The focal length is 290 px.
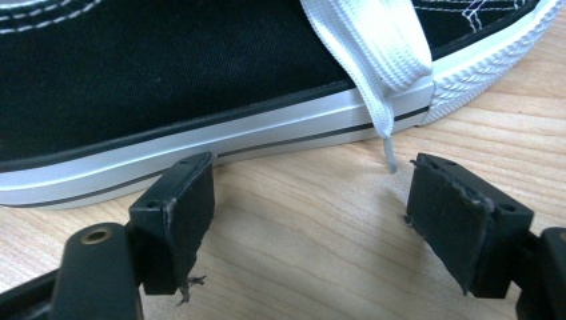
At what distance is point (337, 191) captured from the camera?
0.113 meters

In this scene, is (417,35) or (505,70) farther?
(505,70)

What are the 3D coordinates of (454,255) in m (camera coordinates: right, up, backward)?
(0.042, -0.024, -0.071)

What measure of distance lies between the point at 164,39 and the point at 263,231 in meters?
0.071

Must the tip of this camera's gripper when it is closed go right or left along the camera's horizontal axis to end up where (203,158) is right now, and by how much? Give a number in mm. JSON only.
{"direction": "left", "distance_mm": 35}

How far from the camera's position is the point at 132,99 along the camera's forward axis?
8.9 centimetres

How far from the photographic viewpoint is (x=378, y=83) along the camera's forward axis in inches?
3.60

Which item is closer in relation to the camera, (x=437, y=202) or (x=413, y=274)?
(x=437, y=202)

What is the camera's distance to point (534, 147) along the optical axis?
0.119 m

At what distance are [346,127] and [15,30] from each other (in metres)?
0.102

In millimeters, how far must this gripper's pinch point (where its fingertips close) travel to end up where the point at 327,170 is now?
11

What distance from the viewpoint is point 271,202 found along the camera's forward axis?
112 mm

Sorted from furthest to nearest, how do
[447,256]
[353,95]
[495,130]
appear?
[495,130] → [353,95] → [447,256]

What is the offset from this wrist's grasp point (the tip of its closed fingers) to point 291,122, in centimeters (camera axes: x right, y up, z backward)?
(-0.6, 2.0, 1.2)

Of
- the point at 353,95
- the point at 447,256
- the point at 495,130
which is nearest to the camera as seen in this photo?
the point at 447,256

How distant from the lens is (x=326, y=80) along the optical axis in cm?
9.3

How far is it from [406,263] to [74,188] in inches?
4.68

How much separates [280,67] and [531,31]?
0.097 metres

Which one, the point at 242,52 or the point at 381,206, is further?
the point at 381,206

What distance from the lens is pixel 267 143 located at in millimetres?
109

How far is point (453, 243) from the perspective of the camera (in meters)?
0.071

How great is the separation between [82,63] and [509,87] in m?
0.172

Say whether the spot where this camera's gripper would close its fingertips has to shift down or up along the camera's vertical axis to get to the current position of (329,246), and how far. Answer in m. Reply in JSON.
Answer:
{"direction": "down", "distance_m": 0.024}

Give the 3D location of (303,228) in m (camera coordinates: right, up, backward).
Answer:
(0.008, -0.025, -0.107)

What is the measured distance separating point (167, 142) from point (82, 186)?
36 millimetres

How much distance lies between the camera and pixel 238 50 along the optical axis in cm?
8.8

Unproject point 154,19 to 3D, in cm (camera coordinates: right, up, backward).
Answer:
(-3.6, 4.0, -8.2)
